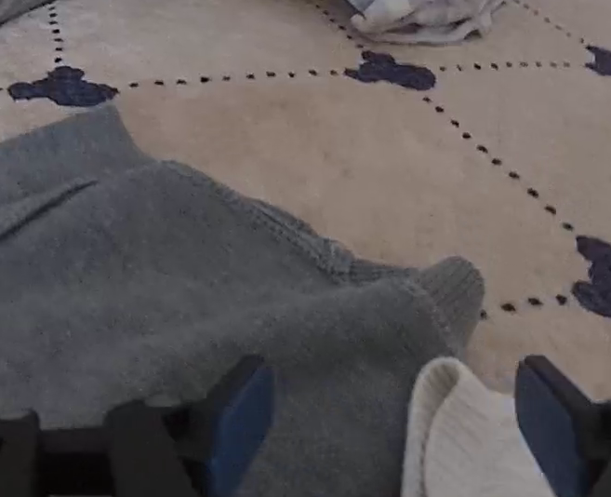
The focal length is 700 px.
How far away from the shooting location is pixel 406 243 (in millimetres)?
300

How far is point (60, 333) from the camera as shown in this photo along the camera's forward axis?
0.20m

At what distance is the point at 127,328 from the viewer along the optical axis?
0.21 metres

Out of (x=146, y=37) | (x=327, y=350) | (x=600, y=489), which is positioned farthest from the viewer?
(x=146, y=37)

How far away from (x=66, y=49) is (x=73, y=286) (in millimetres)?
266

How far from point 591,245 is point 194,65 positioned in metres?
0.26

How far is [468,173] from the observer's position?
0.36 meters

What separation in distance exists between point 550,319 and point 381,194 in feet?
0.34

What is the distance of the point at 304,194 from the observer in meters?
0.32

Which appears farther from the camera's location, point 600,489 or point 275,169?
point 275,169

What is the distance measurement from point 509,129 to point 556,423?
0.33 m

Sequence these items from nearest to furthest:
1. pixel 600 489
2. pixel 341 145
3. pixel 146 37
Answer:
pixel 600 489 < pixel 341 145 < pixel 146 37

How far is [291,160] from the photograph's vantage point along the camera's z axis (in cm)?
34.6

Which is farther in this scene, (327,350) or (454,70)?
(454,70)

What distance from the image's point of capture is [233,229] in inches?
9.68

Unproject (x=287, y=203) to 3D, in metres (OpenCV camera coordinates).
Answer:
(-0.008, -0.020, 0.317)

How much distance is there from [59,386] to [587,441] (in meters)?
0.14

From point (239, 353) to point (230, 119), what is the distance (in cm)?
20.8

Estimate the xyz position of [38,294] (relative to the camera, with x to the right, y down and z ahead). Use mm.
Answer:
(-86, 15, 211)

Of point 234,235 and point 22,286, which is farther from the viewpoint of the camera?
point 234,235

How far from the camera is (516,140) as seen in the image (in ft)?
1.29

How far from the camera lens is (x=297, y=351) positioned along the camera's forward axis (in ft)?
0.65

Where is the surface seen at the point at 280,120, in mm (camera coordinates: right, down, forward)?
(-14, -70, 380)
